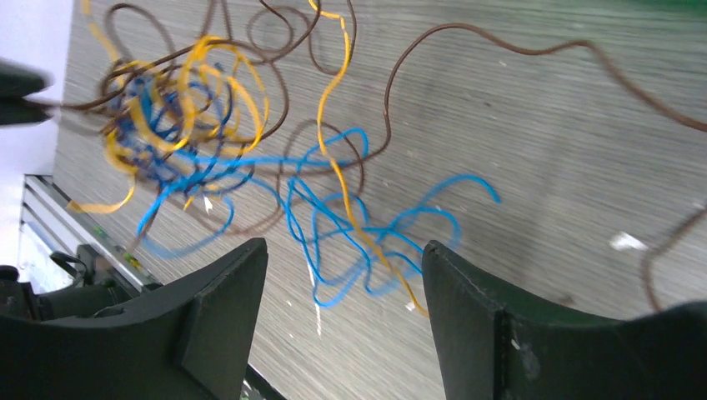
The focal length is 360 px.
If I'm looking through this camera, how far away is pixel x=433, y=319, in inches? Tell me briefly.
Pixel x=433, y=319 has a depth from the camera of 5.2 inches.

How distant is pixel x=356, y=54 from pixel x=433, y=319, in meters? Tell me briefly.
The real-world distance between pixel x=433, y=319 and pixel x=356, y=54 is approximately 0.162 meters.

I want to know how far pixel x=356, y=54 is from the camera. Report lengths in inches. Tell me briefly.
Pixel x=356, y=54 lies at roughly 8.6 inches from the camera.

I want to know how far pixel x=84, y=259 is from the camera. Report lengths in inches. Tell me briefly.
From where the picture was taken, pixel x=84, y=259 is about 16.3 inches away.

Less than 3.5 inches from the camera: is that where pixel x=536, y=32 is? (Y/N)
N.

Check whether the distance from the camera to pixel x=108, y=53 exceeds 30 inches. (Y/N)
N.

